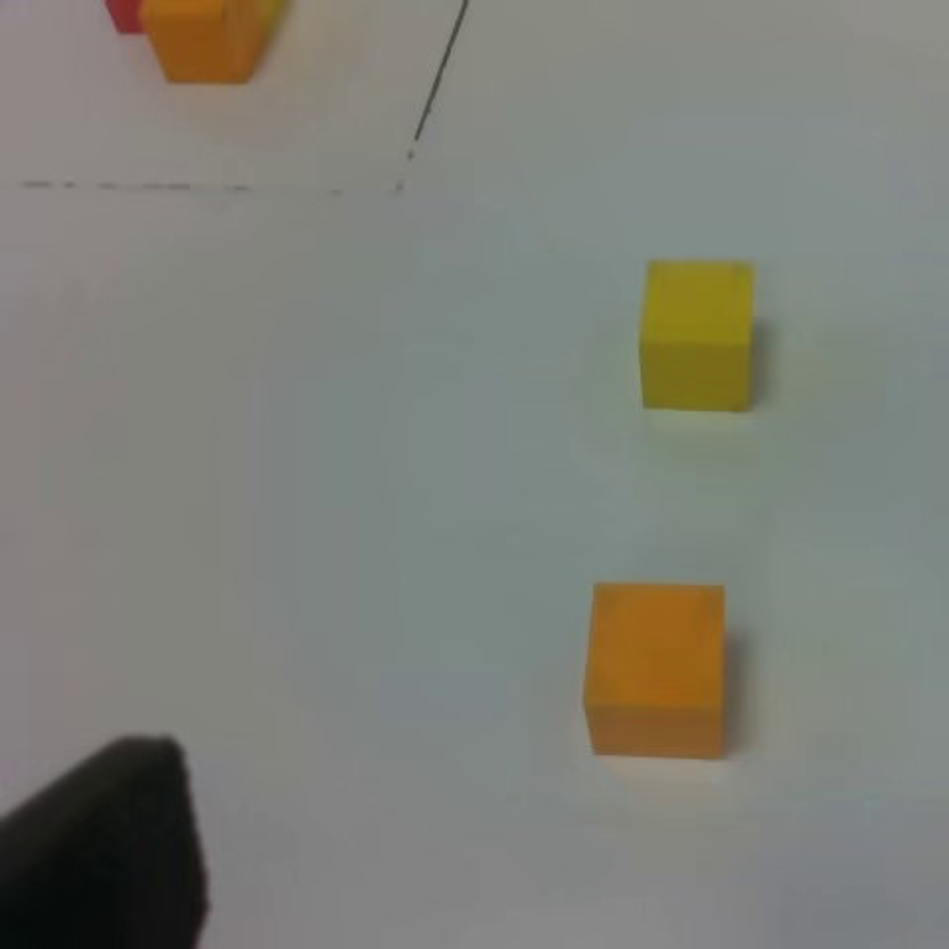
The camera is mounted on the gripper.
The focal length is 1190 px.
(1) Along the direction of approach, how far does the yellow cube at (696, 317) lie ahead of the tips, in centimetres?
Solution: 31.8 centimetres
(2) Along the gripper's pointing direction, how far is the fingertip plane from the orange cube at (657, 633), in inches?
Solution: 8.4 inches
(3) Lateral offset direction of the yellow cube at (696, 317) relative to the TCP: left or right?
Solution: right
